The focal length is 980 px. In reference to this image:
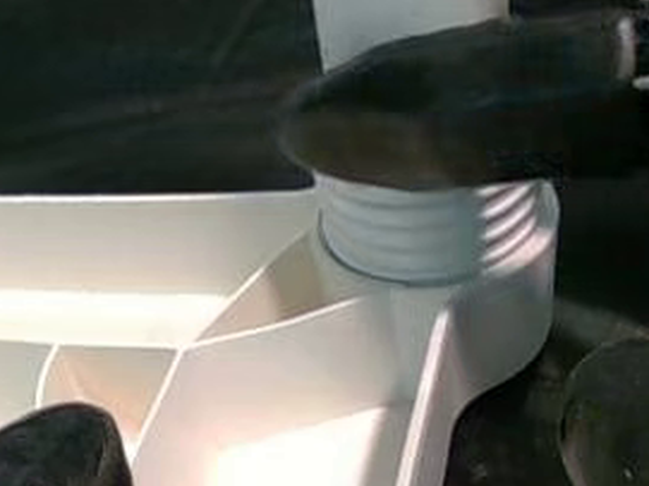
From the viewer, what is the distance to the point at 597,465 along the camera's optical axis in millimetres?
98

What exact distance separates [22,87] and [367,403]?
191 mm

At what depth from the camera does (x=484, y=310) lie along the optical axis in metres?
0.209

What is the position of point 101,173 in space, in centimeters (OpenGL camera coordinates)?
(-6.9, 2.2, -30.3)

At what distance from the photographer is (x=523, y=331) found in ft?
0.717

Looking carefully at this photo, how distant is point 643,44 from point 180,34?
218mm

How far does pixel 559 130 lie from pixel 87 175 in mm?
184

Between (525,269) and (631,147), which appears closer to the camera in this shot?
(631,147)

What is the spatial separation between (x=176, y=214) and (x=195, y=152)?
0.066 m

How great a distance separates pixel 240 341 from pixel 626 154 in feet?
0.287

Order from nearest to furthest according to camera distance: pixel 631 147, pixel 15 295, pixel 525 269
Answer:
pixel 631 147 < pixel 525 269 < pixel 15 295

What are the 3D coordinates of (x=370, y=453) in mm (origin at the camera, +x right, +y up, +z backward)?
(10, -44, -204)

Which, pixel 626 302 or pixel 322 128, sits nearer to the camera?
pixel 322 128

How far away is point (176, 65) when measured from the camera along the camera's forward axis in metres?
0.329

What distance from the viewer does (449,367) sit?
0.667ft

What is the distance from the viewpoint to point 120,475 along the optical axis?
97mm

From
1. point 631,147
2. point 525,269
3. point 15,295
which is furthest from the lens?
point 15,295

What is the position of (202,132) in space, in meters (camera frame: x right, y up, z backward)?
(-0.038, 0.034, -0.305)

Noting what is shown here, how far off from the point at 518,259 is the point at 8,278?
0.455 ft

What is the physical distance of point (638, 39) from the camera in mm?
149

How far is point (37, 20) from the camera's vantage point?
1.185 feet

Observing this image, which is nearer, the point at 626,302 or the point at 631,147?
the point at 631,147

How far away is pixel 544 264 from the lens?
213 mm
